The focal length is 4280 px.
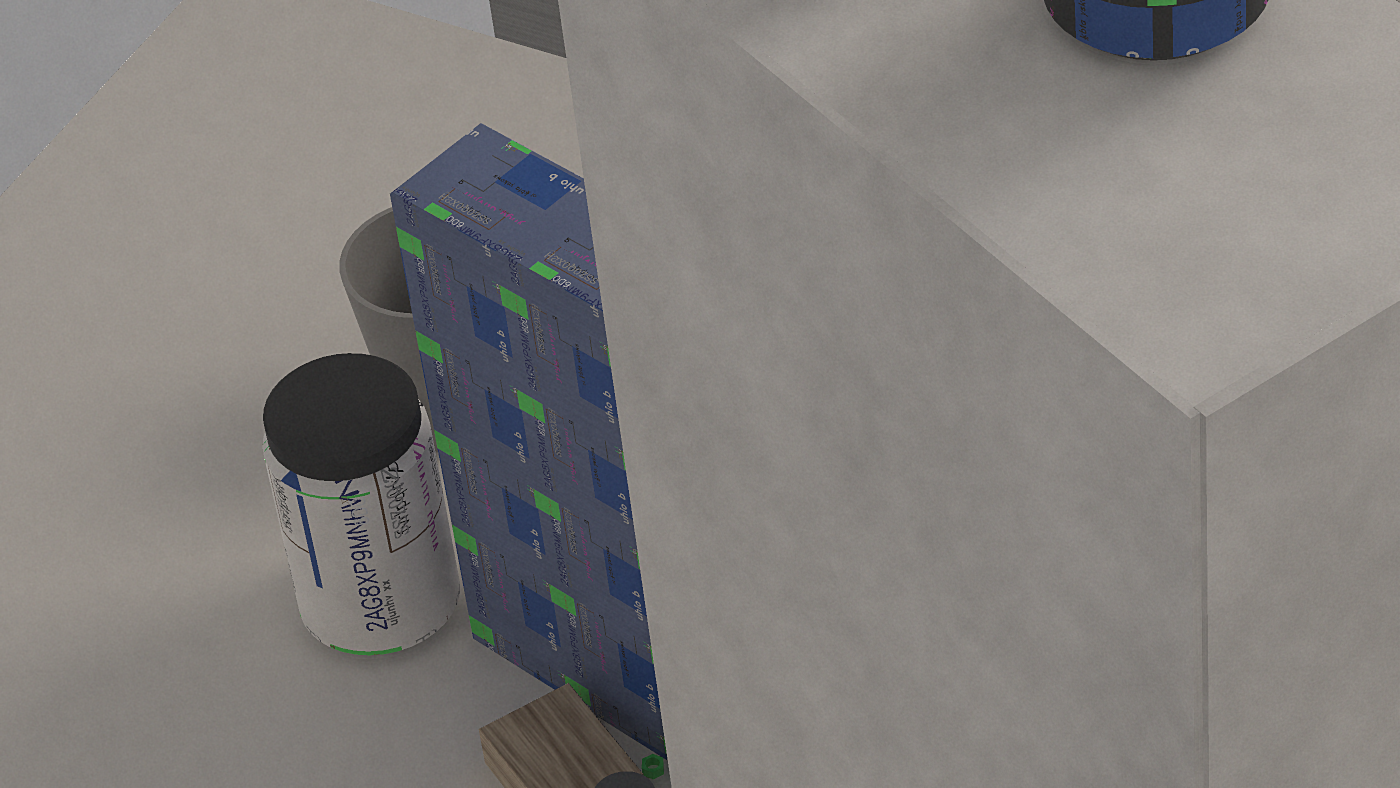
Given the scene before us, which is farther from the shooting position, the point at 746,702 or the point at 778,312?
the point at 746,702

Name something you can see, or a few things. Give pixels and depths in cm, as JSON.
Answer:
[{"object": "nut", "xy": [653, 761], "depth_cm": 191.9}]

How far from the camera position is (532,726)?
191.1 centimetres

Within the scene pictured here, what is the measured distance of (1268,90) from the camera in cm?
133.0

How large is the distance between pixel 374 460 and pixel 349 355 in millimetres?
64

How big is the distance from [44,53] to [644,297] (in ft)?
6.723

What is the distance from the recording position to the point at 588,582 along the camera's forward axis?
1.873 m

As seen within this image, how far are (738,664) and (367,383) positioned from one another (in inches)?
13.73

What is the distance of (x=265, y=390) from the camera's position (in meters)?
2.116

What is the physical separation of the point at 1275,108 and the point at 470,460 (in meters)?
0.634

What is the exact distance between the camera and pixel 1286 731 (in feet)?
4.449

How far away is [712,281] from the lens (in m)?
1.479

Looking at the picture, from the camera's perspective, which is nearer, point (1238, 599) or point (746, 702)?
point (1238, 599)

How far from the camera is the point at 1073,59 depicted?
1.349m

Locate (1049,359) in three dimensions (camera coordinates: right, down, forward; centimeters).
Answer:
(10.5, -1.0, 129.0)

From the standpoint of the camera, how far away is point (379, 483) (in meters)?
1.904

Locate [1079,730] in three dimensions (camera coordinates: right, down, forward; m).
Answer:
(0.124, 0.110, 1.400)

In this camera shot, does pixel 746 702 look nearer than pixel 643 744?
Yes
